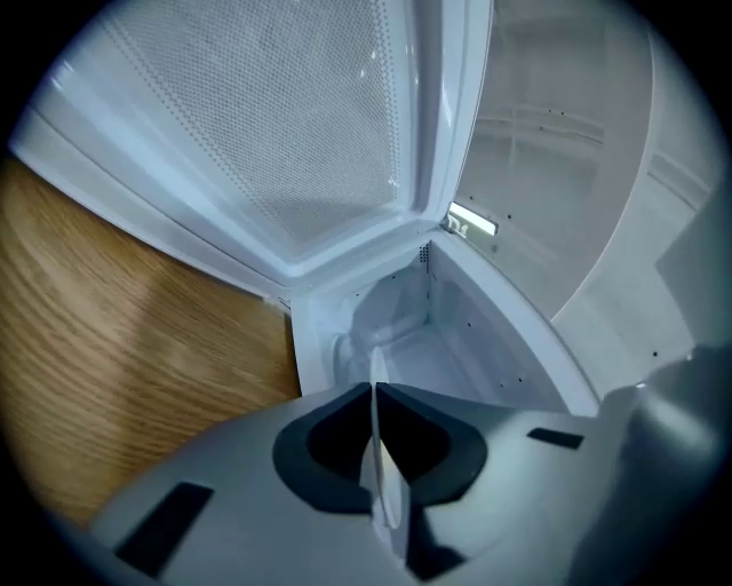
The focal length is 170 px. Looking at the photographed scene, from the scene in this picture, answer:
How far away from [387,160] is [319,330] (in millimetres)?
180

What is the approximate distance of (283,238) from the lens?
13.3 centimetres

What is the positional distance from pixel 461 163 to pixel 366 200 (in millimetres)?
93

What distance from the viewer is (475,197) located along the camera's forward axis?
2.652 meters

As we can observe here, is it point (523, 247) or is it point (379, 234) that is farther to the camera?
point (523, 247)

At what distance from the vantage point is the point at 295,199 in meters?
0.108

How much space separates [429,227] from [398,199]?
0.070 m

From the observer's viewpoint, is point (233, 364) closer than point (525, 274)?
Yes

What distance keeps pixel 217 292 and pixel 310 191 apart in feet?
0.398

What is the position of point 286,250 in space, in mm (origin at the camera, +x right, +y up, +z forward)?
(-75, 42, 146)

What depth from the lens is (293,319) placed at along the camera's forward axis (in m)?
0.200

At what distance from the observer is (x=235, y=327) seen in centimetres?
13.2

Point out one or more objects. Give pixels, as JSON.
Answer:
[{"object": "door", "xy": [264, 125]}]

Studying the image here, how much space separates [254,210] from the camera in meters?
0.101

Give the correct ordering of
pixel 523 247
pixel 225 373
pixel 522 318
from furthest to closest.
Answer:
1. pixel 523 247
2. pixel 522 318
3. pixel 225 373

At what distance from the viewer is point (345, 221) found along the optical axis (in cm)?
14.7

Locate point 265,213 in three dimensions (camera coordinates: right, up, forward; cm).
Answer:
(-7.4, 6.0, 10.7)

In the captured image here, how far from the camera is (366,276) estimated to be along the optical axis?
0.220 metres
